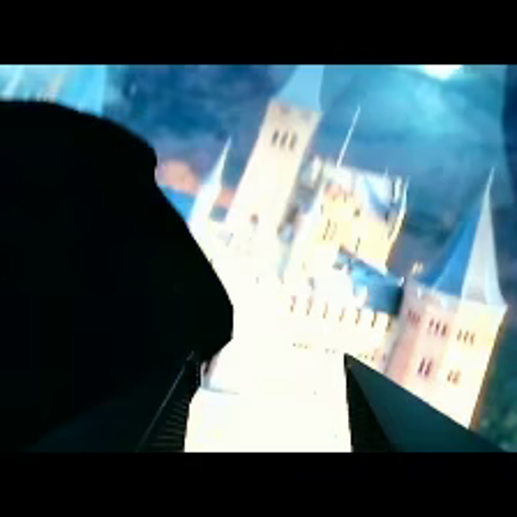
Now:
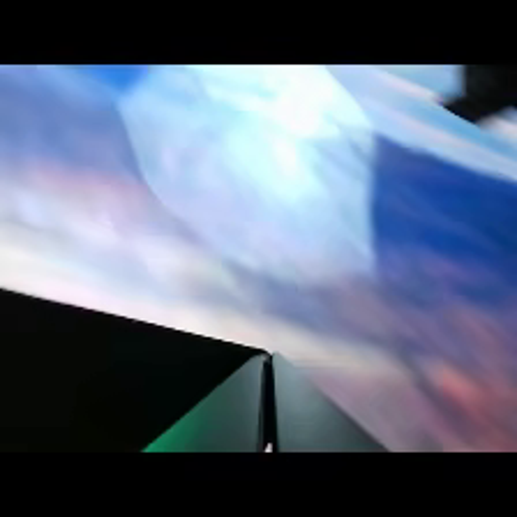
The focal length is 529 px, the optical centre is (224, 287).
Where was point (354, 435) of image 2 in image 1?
on the gripper
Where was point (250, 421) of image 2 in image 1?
on the gripper
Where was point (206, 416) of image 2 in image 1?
on the gripper
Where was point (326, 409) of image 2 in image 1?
on the gripper
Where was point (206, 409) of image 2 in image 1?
on the gripper
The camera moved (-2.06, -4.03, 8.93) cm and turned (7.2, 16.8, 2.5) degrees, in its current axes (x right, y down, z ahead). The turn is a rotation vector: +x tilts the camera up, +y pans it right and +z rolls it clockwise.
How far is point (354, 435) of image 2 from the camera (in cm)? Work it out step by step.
Same point in image 1: it moves with the camera, so can't triangulate
Depth by eye ≈ 11.0 cm
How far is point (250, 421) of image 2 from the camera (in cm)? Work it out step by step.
Same point in image 1: it moves with the camera, so can't triangulate
Depth by eye ≈ 12.3 cm
